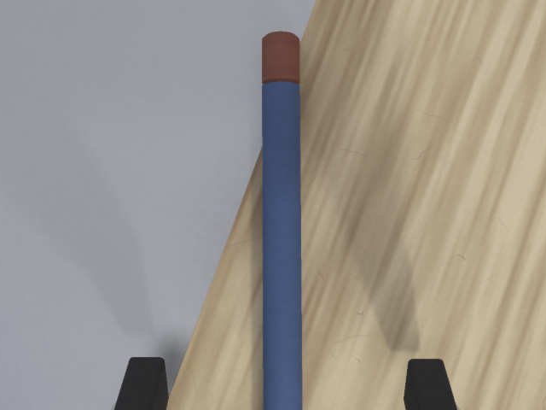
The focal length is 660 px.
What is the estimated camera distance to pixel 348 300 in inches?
6.99

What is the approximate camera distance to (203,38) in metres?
0.185

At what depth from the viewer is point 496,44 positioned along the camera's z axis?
0.180 m

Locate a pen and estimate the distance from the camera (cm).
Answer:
(281, 223), 17.0 cm

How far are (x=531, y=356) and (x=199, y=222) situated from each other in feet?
0.317

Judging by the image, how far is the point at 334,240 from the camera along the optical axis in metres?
0.179

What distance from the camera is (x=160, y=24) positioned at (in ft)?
0.609

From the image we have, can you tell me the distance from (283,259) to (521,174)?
0.069m

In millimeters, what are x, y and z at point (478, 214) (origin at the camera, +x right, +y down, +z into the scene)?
(56, 3, 177)

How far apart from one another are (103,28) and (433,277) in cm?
11.5

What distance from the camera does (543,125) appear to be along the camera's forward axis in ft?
0.585

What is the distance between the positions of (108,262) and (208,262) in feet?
0.091

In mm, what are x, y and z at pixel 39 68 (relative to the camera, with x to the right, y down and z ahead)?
(-66, -38, 187)

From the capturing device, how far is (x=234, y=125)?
0.599ft

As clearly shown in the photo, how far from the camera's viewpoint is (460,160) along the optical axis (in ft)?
0.586
